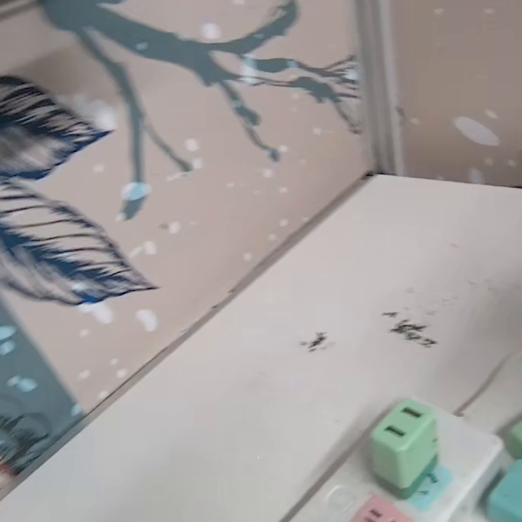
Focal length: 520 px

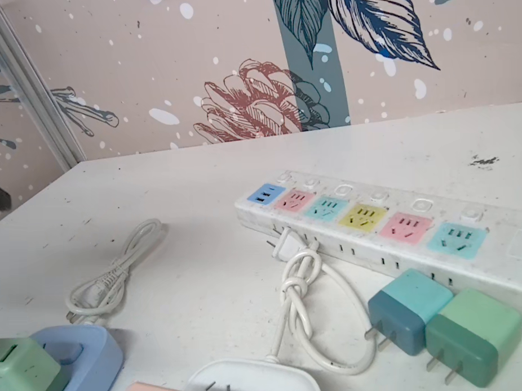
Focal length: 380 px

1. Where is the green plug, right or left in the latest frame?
left
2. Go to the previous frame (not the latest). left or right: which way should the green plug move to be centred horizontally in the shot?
left
